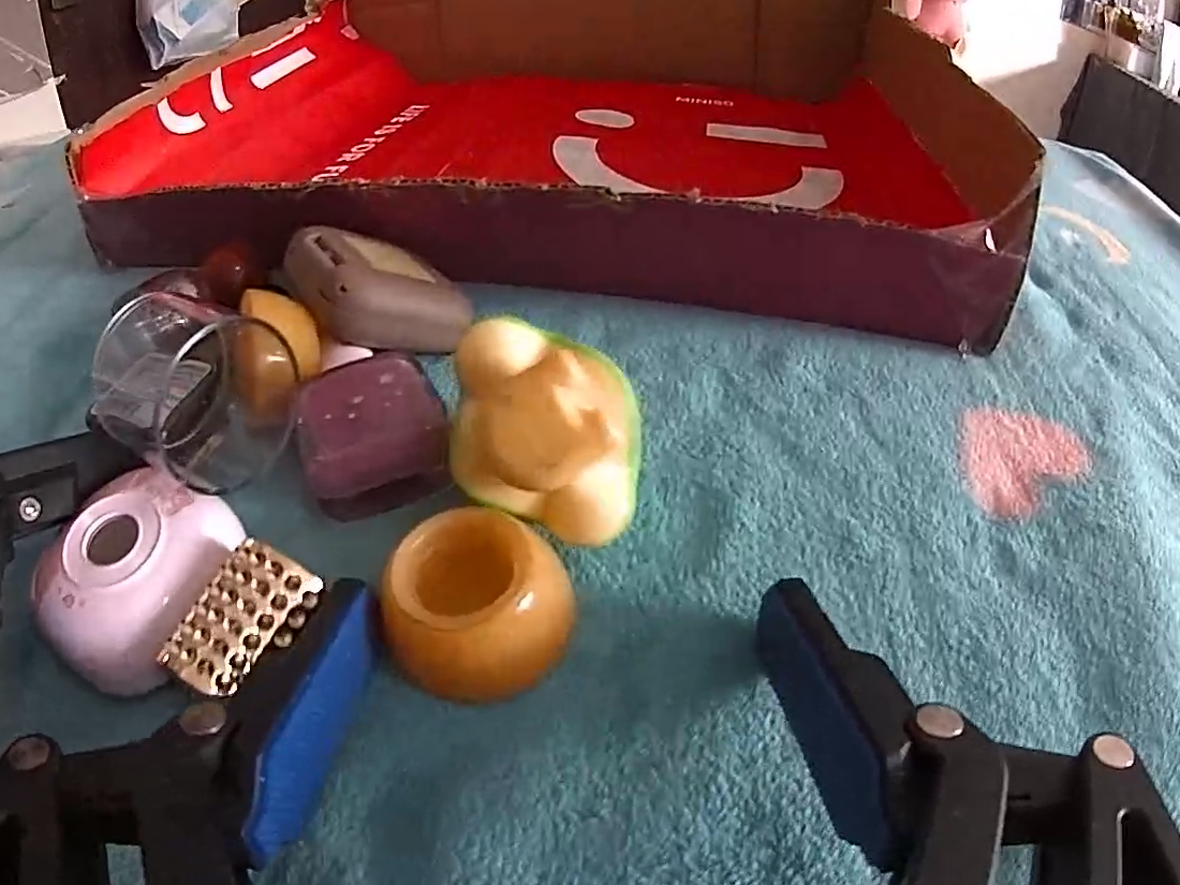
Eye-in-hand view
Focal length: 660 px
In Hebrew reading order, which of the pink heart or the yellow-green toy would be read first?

the pink heart

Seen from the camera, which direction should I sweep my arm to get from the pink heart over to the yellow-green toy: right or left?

left

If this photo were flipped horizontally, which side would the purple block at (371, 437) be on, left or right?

right

